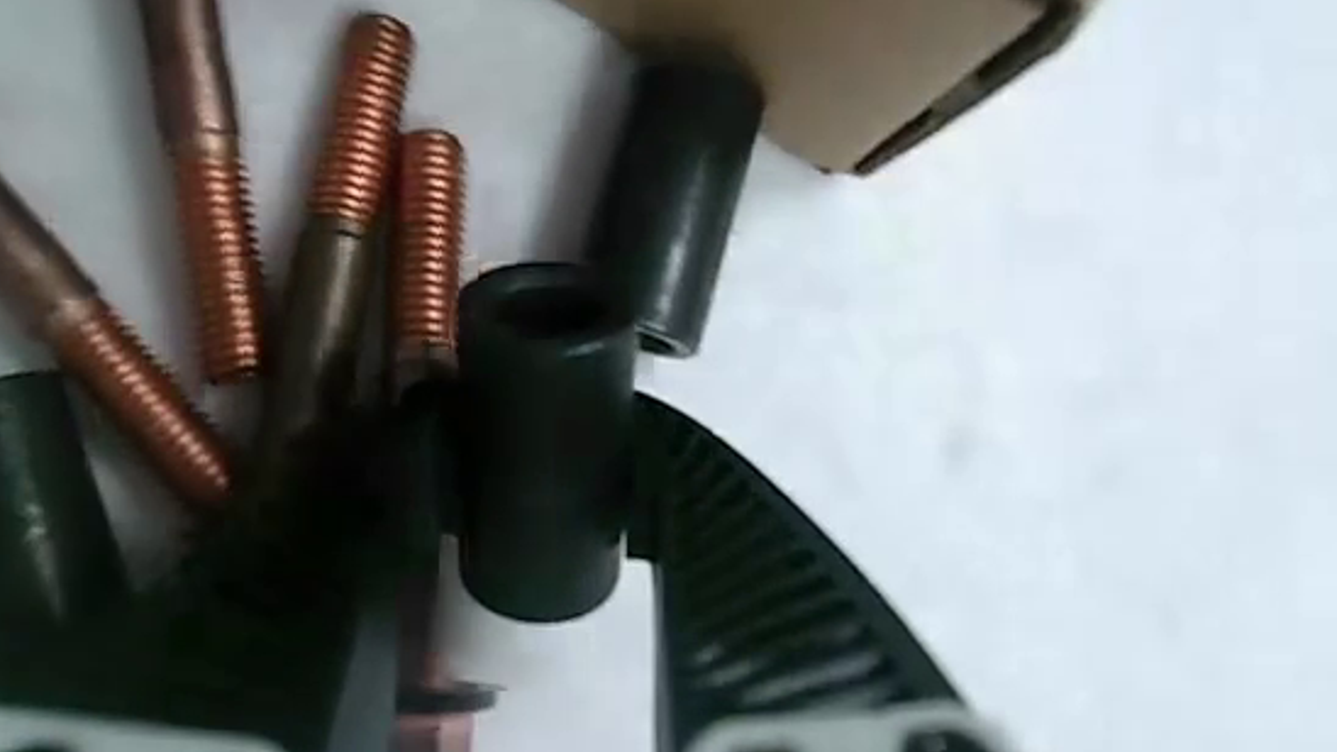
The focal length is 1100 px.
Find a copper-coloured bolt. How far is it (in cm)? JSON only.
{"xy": [330, 267], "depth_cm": 13.3}
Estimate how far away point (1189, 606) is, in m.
0.15
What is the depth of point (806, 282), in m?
0.15
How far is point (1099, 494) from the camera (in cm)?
14.9
